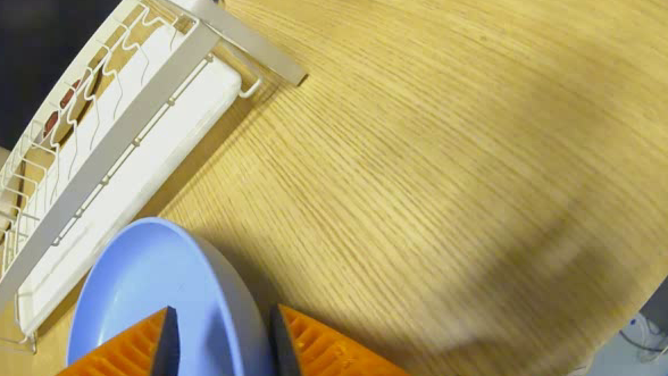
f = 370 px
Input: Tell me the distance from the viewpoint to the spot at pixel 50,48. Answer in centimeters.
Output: 54.7 centimetres
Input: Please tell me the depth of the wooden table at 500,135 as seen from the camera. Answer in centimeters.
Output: 15.6 centimetres
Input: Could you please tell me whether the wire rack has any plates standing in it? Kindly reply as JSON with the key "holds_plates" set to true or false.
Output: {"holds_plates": false}
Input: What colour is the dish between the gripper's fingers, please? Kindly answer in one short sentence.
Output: The dish is light blue.
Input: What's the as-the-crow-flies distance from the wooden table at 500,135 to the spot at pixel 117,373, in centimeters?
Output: 17.8 centimetres
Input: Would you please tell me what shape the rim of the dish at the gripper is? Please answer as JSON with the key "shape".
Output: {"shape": "round"}
